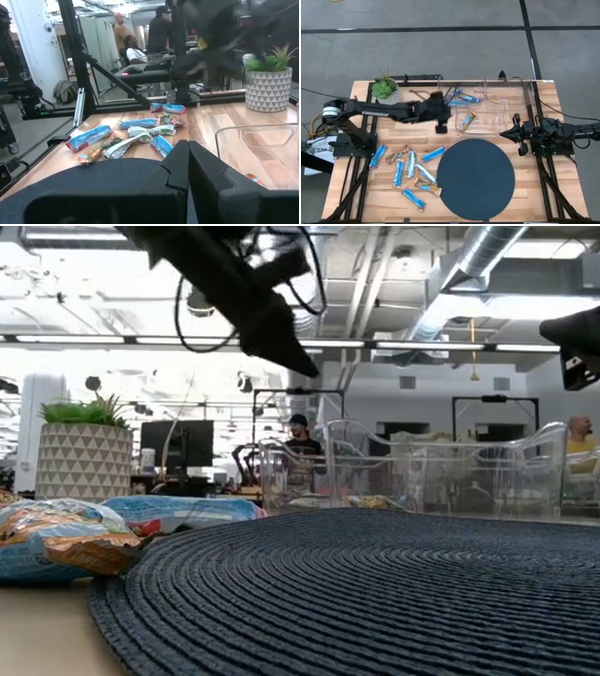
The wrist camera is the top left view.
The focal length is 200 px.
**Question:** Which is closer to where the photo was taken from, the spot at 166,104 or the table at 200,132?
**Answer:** the table at 200,132

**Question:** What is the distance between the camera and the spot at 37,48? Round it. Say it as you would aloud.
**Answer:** three hundred sixty-nine centimetres

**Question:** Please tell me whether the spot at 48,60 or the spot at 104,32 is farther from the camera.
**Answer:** the spot at 104,32

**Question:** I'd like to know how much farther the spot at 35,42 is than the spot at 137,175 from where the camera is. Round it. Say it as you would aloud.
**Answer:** three hundred twenty-eight centimetres

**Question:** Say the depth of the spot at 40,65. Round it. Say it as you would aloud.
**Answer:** three hundred seventy-five centimetres

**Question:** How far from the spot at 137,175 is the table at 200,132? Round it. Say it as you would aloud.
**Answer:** twenty-two centimetres

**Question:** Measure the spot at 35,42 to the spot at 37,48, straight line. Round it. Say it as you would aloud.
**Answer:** nine centimetres

